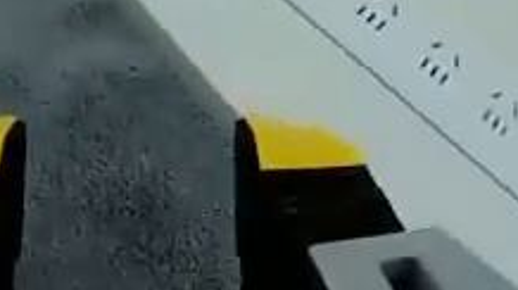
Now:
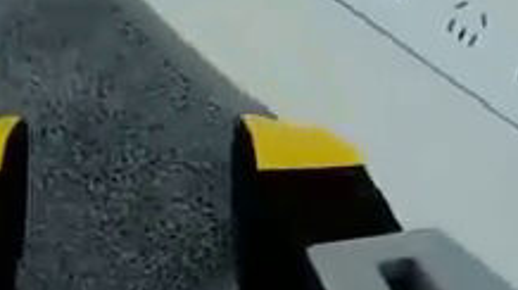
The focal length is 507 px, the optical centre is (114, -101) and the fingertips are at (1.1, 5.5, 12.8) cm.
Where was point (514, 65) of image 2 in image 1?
out of view
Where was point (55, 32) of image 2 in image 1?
[123, 110]
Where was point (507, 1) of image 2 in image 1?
out of view
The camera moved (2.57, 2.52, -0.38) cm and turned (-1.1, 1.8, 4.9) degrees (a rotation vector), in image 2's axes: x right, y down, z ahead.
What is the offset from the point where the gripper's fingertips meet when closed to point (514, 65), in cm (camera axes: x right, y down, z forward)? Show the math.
Same point in image 1: out of view, so can't triangulate
Depth by eye ≈ 15.4 cm
Right of the camera ≈ 16.7 cm
Down from the camera ≈ 7.0 cm
From the fingertips = (right, down, depth) − fingertips = (16.7, 7.0, 15.4) − (1.1, 5.5, 12.8) = (15.6, 1.5, 2.6) cm
Between the fingers? no
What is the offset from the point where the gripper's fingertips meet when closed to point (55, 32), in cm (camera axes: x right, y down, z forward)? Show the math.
Same point in image 1: (123, 110)
Lens distortion: large, but it mostly cancels out here
Without the rotation = (123, 110) rotated by (1.1, -1.8, -4.9) degrees = (125, 98)
Shift in x = 125 − 55 = 70 px
Pixels from centre = 125 − 114 = 11 px
Depth = (focal length × move right − pixels from centre × move ahead) / shift = (507 × 2.57 − 11 × (-0.38)) / 70 = (1302.99 − (-4.18)) / 70 = 1307.17 / 70 = 18.7 cm
Right of the camera = (x − centre x) × depth / focal length = (55 − 114) × 18.7 / 507 = -2.2 cm
Down from the camera = (y − centre y) × depth / focal length = (32 − (-101)) × 18.7 / 507 = 4.9 cm
From the fingertips = (right, down, depth) − fingertips = (-2.2, 4.9, 18.7) − (1.1, 5.5, 12.8) = (-3.3, -0.6, 5.9) cm
Between the fingers? no
